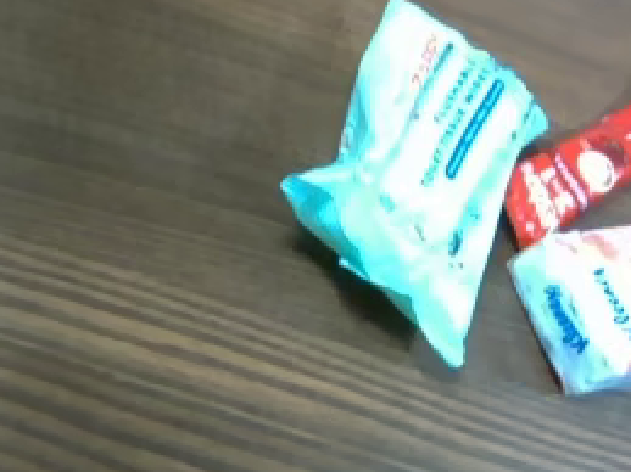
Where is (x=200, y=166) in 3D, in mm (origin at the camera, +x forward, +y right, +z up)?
(282, -41, 25)

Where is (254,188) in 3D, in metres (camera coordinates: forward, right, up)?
(0.287, -0.023, 0.017)

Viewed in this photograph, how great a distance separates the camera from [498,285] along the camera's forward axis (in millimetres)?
317

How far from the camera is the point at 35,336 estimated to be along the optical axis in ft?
0.746

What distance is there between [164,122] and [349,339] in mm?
100

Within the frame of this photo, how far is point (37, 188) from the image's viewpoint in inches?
9.80

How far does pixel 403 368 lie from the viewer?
0.924 ft

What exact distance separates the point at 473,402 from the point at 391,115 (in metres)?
0.103

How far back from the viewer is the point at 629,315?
29.3 centimetres

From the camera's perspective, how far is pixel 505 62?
0.380m

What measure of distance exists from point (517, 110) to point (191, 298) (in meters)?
0.140

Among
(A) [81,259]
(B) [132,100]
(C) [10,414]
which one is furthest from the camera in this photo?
(B) [132,100]

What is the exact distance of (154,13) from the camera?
1.000 feet

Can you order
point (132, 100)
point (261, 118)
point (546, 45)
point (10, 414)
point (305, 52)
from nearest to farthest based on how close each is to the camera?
point (10, 414) < point (132, 100) < point (261, 118) < point (305, 52) < point (546, 45)

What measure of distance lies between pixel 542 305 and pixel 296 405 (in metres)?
0.102

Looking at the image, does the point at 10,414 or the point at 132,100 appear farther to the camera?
the point at 132,100

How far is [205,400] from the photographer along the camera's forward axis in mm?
243

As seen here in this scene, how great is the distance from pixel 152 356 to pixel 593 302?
0.152m

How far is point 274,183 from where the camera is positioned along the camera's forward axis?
29.2 centimetres

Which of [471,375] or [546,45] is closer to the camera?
[471,375]

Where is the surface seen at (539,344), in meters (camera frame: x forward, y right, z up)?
(0.312, 0.079, -0.040)

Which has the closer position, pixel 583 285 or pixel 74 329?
pixel 74 329

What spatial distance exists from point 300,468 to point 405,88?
0.135m
